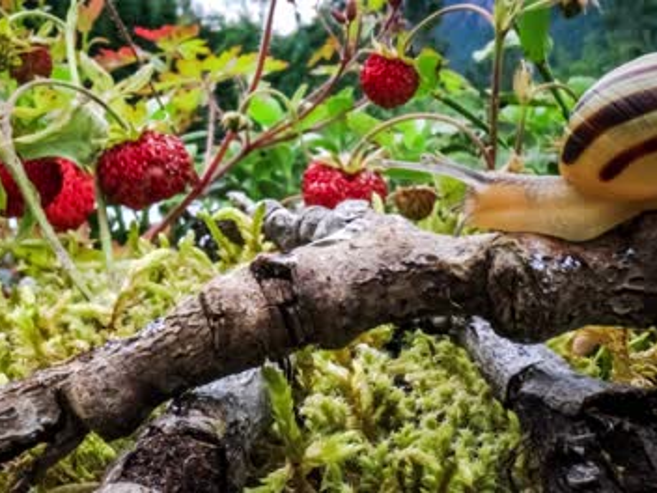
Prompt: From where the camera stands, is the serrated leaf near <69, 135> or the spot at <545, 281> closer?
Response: the spot at <545, 281>

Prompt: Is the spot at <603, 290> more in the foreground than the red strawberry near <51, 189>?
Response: yep

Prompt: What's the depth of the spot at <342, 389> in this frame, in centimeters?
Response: 16.1 cm

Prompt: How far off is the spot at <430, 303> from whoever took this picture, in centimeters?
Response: 13.9 cm

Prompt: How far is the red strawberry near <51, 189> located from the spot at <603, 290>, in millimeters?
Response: 86 mm

